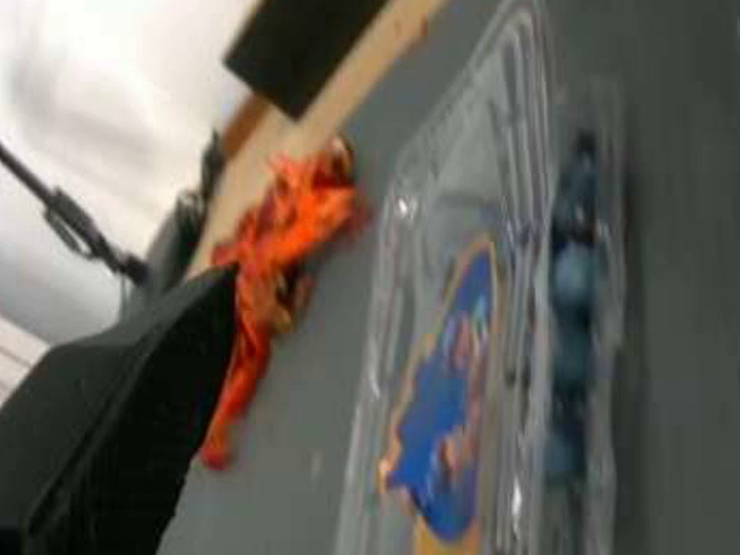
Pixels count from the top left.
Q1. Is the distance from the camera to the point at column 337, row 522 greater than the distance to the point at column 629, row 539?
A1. yes

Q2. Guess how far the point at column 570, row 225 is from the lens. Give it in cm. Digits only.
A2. 22.9

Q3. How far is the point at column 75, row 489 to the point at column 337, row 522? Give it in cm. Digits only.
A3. 24.1

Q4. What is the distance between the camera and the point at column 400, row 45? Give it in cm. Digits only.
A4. 50.4

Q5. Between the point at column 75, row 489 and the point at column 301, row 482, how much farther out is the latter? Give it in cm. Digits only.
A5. 27.6

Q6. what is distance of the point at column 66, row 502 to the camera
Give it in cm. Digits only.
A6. 7.5

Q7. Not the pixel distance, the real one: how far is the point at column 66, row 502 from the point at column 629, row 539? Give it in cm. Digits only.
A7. 14.7

